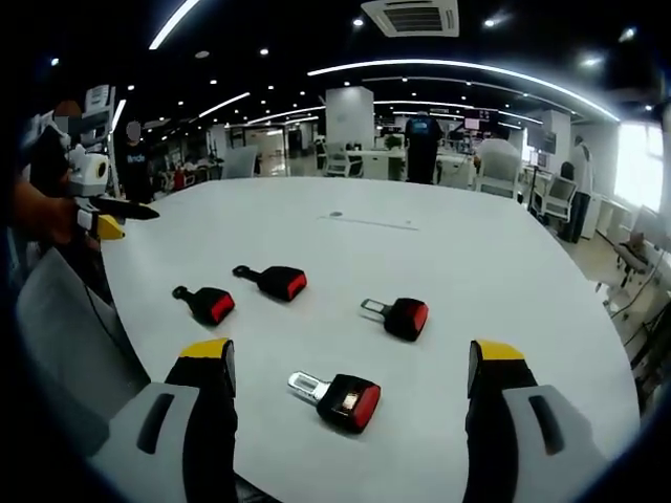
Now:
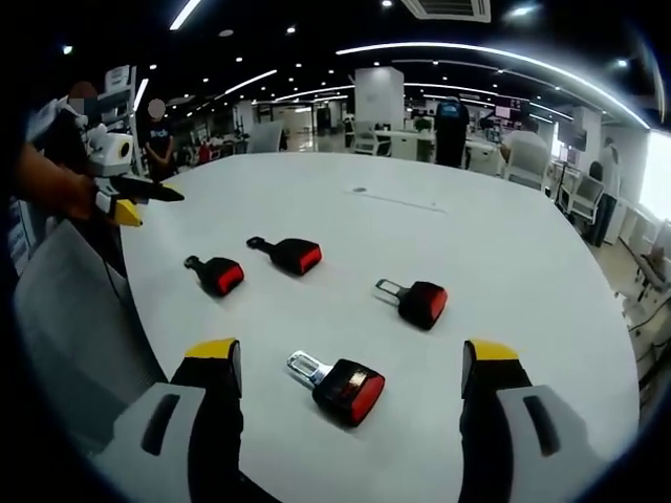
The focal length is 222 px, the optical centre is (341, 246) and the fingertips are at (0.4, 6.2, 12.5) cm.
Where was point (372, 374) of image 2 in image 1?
[369, 384]
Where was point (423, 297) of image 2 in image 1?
[405, 312]
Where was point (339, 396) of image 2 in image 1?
[342, 407]
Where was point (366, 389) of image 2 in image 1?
[365, 398]
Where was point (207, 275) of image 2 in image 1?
[198, 305]
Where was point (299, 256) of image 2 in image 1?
[286, 283]
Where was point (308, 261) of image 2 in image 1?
[295, 287]
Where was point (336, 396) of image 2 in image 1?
[338, 408]
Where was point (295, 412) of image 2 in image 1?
[300, 426]
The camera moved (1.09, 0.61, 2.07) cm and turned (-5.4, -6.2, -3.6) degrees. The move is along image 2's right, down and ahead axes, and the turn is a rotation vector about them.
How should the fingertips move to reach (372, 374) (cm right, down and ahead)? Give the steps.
Same point in image 1: (369, 384)
Lens distortion: too large to triangulate
Estimated depth ≈ 16.3 cm
Right of the camera ≈ 2.6 cm
Down from the camera ≈ 10.8 cm
Offset = (right, down, depth) - fingertips = (2.6, 10.8, 16.3) - (0.4, 6.2, 12.5) = (2.2, 4.6, 3.8) cm
Is that point where the fingertips would close? no
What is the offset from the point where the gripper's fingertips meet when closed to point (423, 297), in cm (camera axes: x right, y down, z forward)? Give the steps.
Same point in image 1: (405, 312)
Lens distortion: small
Without the rotation = (405, 312) rotated by (5.4, 6.2, 3.6) degrees = (426, 296)
Disparity in x = 426 - 423 = 3 px, too small to triangulate
Estimated depth ≈ 23.9 cm
Right of the camera ≈ 9.3 cm
Down from the camera ≈ 5.8 cm
Offset = (right, down, depth) - fingertips = (9.3, 5.8, 23.9) - (0.4, 6.2, 12.5) = (8.9, -0.4, 11.4) cm
Is that point where the fingertips would close? no
